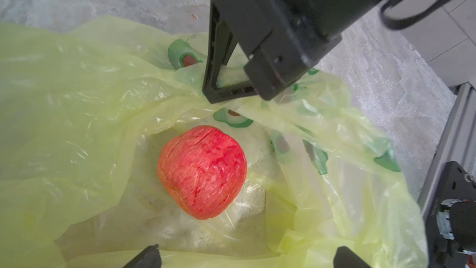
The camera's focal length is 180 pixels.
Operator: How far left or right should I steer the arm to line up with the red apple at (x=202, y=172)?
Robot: Best guess: 3.3 cm to the left.
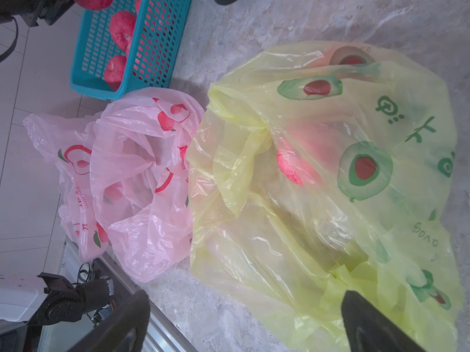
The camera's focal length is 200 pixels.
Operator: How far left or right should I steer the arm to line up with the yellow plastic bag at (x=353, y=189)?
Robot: Best guess: 8.0 cm to the right.
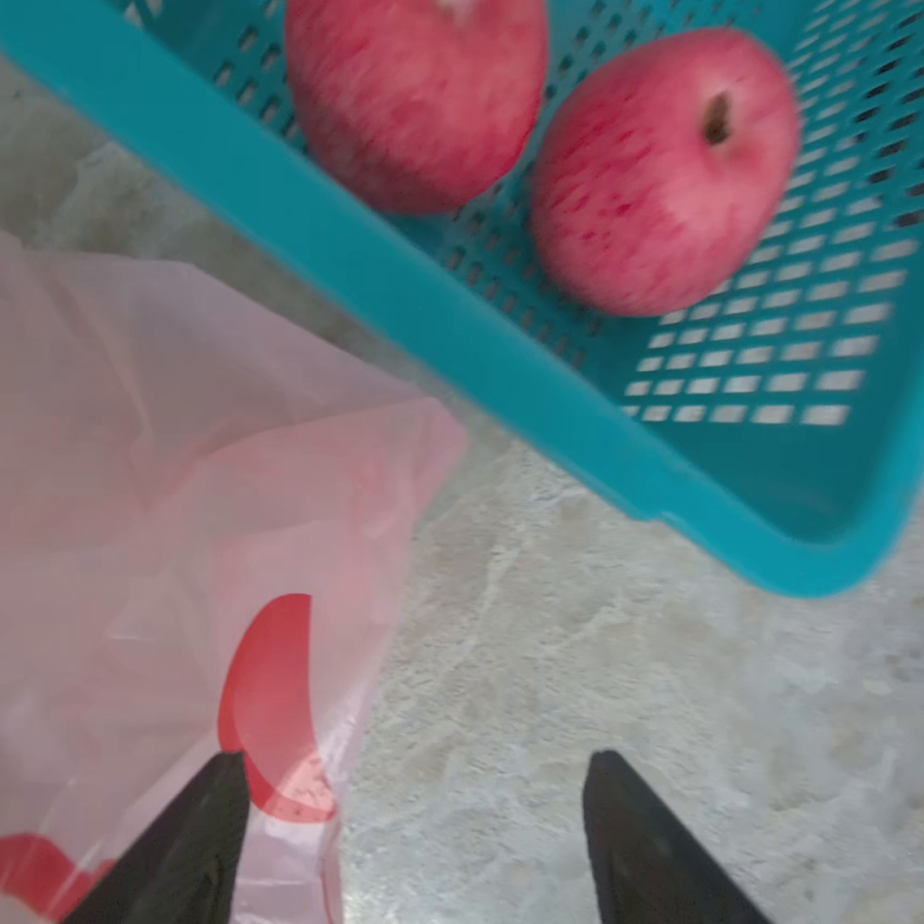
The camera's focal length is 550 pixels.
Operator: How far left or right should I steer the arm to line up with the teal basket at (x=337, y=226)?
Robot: Best guess: 1.5 cm to the left.
